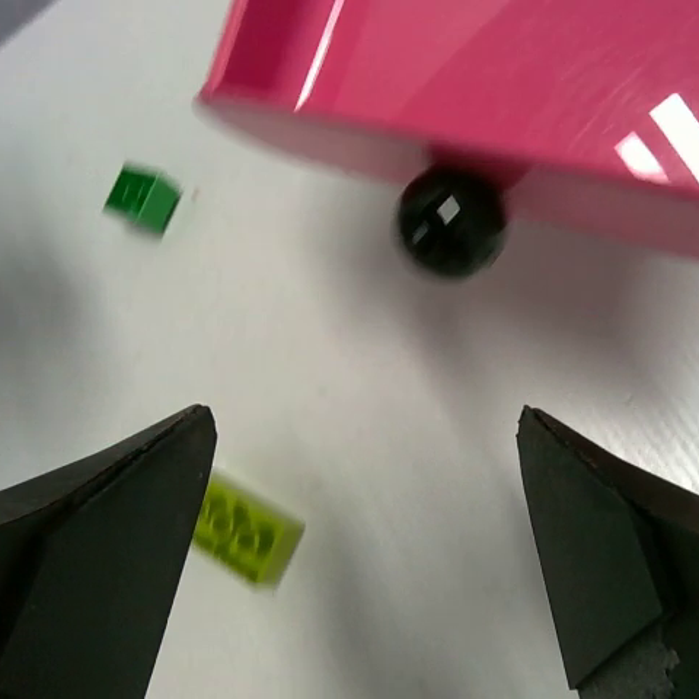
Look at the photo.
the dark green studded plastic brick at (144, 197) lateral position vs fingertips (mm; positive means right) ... -144
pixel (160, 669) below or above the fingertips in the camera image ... below
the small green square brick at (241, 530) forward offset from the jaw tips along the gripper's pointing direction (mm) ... 25
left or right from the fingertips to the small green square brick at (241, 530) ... left
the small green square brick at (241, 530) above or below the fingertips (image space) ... below
